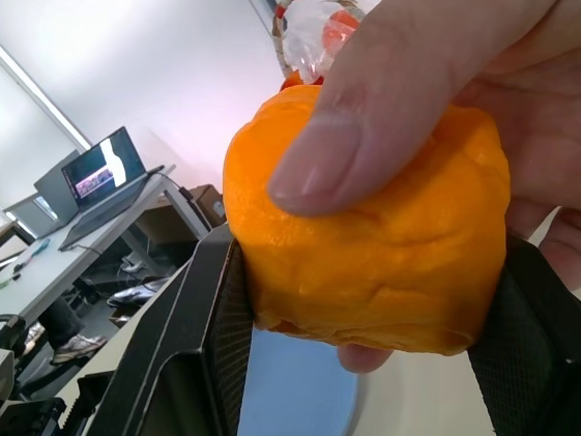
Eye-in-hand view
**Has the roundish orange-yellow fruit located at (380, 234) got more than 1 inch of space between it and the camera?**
yes

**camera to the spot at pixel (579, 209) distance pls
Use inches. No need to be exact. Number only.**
5

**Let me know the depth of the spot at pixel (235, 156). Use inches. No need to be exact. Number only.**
3

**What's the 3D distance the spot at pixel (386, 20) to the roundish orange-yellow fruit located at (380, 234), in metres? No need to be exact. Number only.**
0.04

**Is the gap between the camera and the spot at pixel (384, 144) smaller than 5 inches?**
yes

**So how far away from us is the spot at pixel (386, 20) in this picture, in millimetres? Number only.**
68

